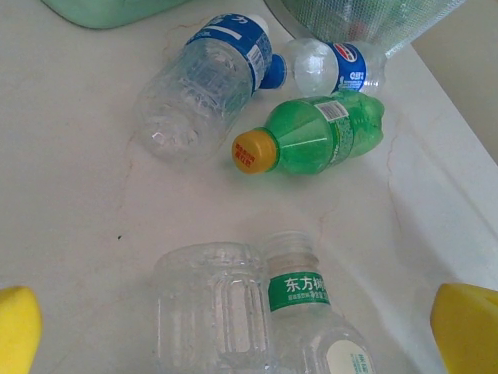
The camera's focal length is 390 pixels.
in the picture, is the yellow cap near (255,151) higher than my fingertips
Yep.
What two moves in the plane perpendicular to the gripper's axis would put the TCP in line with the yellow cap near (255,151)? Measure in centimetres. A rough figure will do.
The in-plane displacement from the gripper axis to the yellow cap near (255,151) amounts to 2 cm right and 4 cm down.
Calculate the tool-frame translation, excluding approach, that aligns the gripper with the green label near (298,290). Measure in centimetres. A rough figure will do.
Move the gripper 4 cm right and 9 cm down.
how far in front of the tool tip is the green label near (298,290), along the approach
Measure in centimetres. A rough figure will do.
Approximately 10 cm.
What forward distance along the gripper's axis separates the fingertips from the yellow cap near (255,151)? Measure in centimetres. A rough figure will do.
Around 17 cm to go.
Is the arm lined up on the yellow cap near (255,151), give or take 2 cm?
nope
